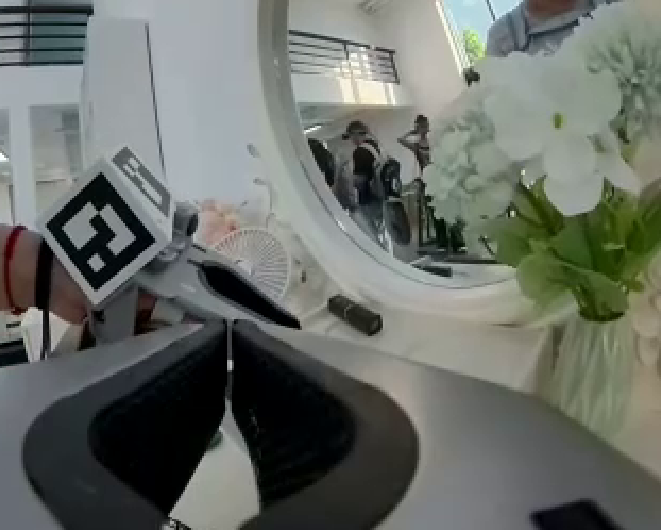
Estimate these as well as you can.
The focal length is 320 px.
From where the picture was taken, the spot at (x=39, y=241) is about 16.1 centimetres away.
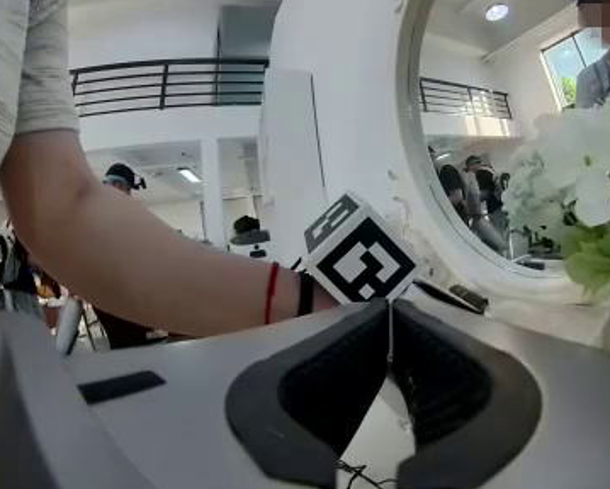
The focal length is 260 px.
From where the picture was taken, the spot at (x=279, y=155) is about 126.4 centimetres away.
